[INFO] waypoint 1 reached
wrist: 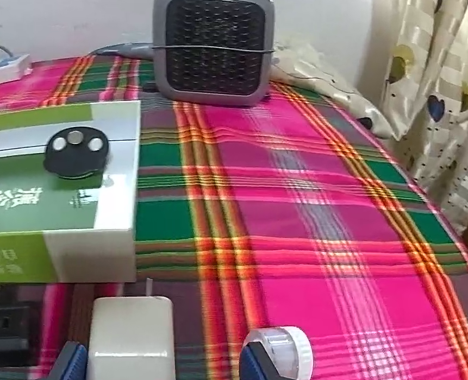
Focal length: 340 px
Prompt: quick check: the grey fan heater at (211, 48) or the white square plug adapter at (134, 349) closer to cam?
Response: That would be the white square plug adapter.

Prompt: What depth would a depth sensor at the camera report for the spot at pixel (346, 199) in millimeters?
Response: I'd say 240 millimetres.

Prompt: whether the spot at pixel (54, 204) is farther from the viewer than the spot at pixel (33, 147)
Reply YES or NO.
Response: NO

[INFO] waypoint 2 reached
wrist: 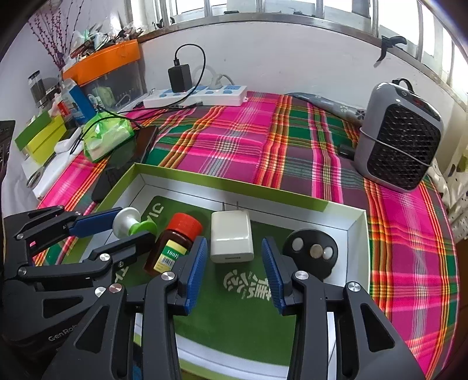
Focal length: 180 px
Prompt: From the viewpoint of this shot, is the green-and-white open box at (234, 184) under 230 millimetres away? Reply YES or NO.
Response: YES

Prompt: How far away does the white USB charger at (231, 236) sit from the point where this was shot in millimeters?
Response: I'd say 135 millimetres.

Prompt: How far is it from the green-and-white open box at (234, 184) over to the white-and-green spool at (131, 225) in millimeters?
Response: Approximately 96 millimetres.

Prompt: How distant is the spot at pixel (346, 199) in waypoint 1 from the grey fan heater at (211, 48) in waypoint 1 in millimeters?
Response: Best guess: 185 millimetres.

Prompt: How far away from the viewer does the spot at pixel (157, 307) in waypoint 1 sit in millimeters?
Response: Roughly 119 millimetres.

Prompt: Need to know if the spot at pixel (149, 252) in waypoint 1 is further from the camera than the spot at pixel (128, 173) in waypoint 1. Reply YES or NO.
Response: NO

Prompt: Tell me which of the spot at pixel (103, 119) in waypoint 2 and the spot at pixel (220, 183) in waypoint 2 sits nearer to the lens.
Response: The spot at pixel (220, 183) in waypoint 2 is in front.

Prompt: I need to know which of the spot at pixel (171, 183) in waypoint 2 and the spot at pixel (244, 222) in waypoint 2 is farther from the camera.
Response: Farther: the spot at pixel (171, 183) in waypoint 2

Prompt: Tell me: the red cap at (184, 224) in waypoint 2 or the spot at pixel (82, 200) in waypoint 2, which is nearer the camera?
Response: The closer one is the red cap at (184, 224) in waypoint 2.

